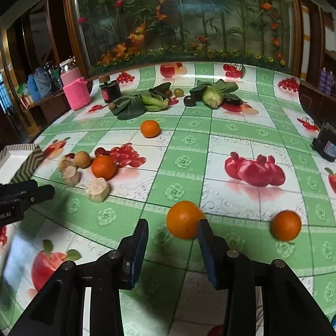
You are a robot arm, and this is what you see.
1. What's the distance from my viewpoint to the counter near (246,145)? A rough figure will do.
9in
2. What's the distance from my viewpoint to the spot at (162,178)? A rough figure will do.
8in
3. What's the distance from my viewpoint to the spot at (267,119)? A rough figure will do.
11in
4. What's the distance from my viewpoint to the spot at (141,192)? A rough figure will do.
7in
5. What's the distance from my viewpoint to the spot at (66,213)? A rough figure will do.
7in
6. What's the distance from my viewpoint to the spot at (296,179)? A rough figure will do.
7in
